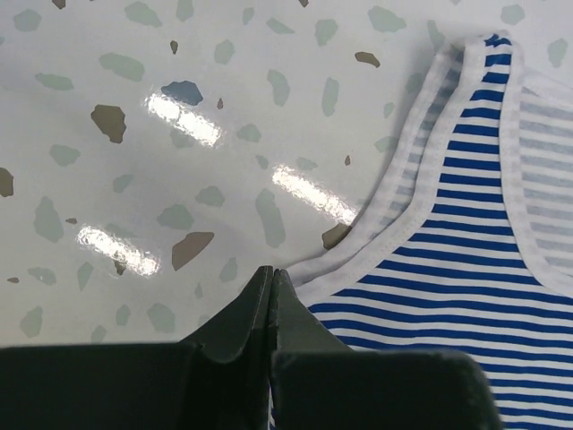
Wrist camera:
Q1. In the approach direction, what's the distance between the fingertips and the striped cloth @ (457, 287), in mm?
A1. 24 mm

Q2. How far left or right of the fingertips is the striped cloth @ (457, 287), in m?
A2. right 0.105 m

